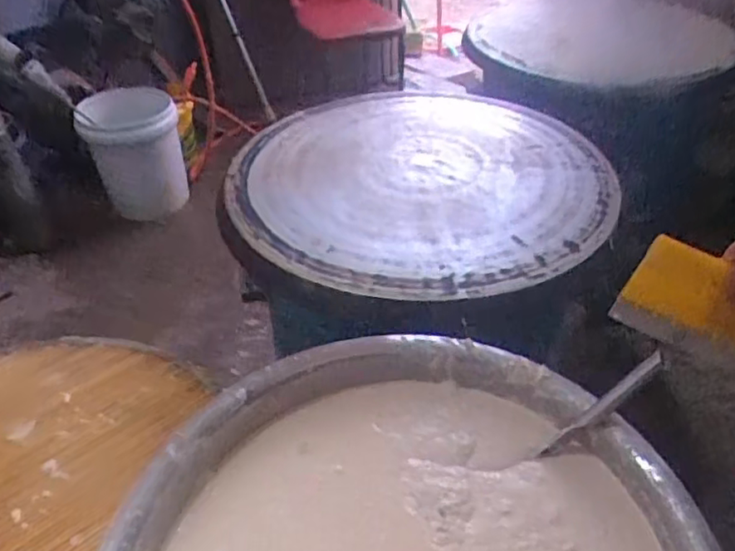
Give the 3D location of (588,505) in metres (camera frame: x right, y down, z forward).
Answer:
(0.233, 0.243, 0.635)

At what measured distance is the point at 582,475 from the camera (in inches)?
26.05

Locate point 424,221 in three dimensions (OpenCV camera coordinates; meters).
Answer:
(0.085, -0.080, 0.904)

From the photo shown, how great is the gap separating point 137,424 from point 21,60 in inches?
63.66

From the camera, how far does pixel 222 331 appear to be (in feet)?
6.274

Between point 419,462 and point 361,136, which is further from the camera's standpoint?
point 361,136

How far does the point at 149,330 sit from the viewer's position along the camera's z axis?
6.509ft

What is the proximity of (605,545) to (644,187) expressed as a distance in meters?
1.111

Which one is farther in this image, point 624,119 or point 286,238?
point 624,119

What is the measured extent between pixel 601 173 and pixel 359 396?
55.7 cm

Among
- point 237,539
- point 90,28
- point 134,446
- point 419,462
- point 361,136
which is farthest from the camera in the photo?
point 90,28

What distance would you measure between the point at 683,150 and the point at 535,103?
461 mm

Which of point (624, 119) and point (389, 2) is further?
point (389, 2)

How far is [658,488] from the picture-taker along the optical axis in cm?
60.9

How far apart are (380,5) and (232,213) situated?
209.6 cm

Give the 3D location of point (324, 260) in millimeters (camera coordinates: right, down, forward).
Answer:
(-59, -20, 860)

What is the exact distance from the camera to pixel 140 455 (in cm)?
84.5

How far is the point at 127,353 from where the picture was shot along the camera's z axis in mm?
972

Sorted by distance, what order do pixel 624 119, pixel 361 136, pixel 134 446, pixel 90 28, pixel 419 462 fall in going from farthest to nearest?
pixel 90 28 → pixel 624 119 → pixel 361 136 → pixel 134 446 → pixel 419 462

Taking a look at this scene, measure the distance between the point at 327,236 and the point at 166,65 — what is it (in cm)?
211.1

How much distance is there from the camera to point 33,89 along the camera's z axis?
2.044m

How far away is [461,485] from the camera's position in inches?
25.81

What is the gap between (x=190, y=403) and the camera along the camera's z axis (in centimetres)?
90.4
